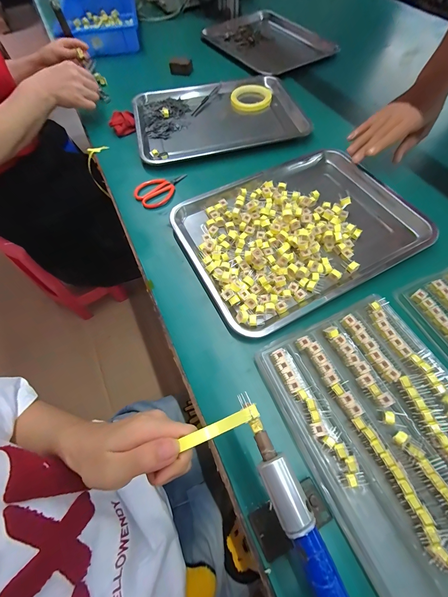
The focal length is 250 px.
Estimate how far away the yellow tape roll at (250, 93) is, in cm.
64.8
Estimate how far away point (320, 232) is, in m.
0.416
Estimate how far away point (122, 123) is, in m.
0.572
